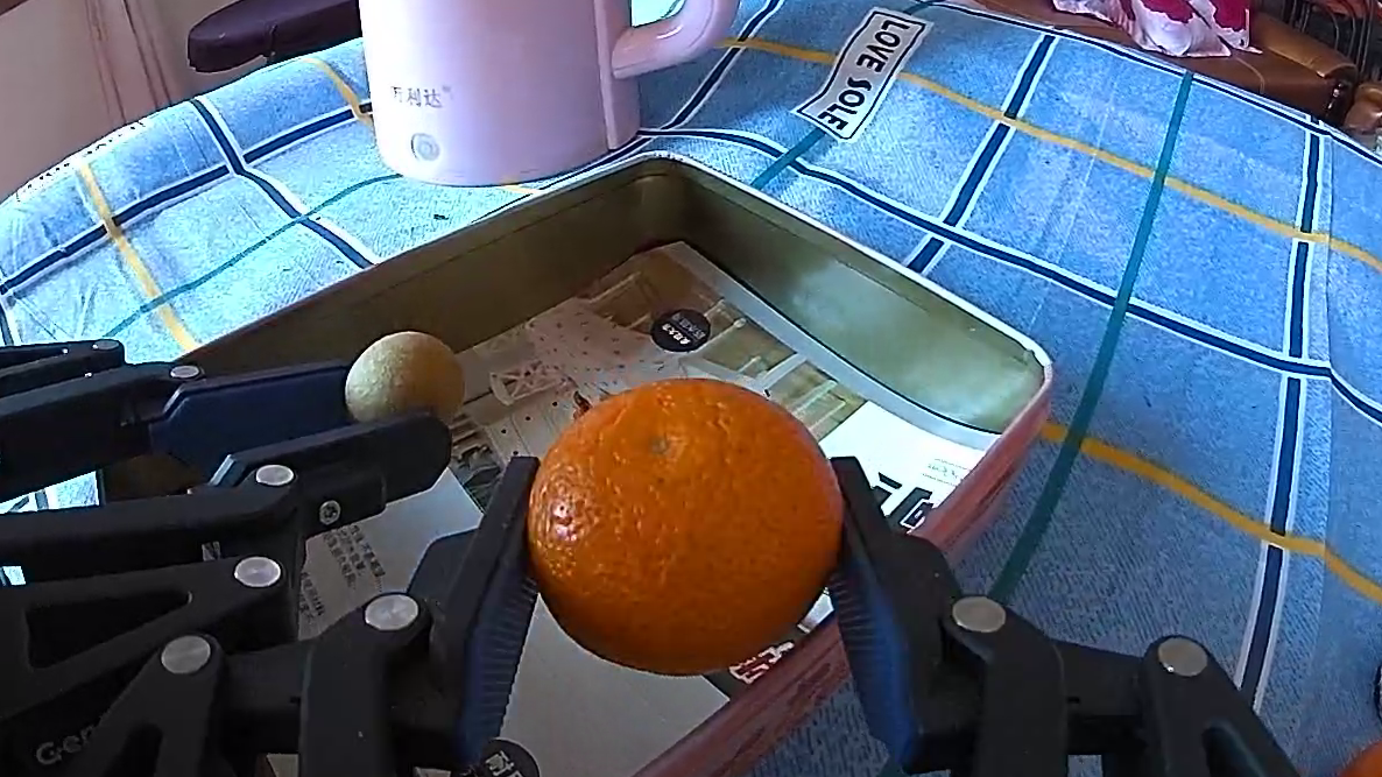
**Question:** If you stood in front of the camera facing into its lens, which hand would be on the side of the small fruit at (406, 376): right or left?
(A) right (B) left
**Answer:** A

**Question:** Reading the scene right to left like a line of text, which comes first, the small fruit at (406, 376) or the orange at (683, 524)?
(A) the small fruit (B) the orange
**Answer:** B

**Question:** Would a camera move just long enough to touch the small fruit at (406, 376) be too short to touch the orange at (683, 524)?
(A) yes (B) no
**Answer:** B

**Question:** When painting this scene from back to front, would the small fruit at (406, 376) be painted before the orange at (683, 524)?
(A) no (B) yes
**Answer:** B

